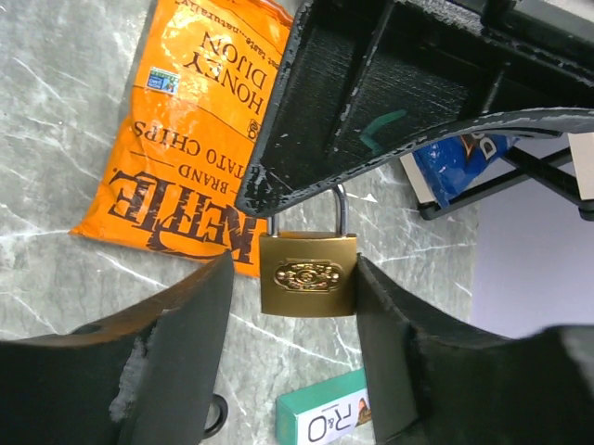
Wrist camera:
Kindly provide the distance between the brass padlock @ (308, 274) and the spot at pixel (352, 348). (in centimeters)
37.4
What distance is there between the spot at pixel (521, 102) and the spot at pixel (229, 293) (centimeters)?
12.3
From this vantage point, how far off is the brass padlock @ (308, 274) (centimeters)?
13.5
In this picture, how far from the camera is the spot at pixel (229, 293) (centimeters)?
14.9
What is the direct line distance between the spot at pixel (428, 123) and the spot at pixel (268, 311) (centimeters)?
8.7
